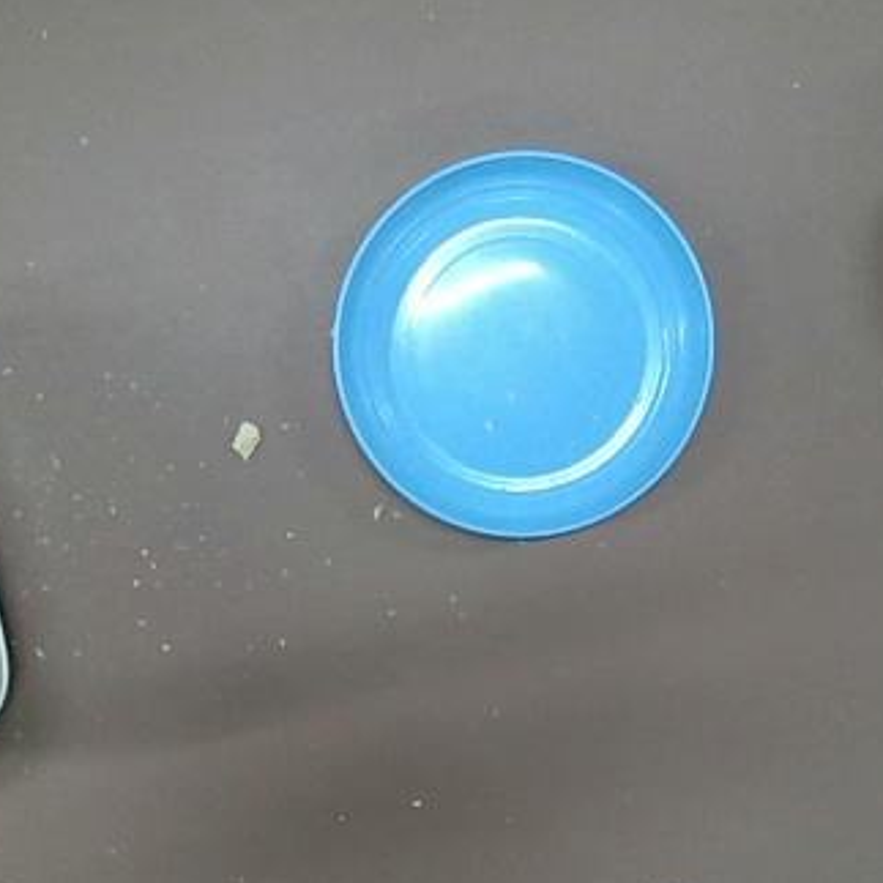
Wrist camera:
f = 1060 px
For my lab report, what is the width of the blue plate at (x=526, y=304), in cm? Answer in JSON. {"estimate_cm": 20}
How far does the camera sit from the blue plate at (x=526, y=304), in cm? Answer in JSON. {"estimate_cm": 56}
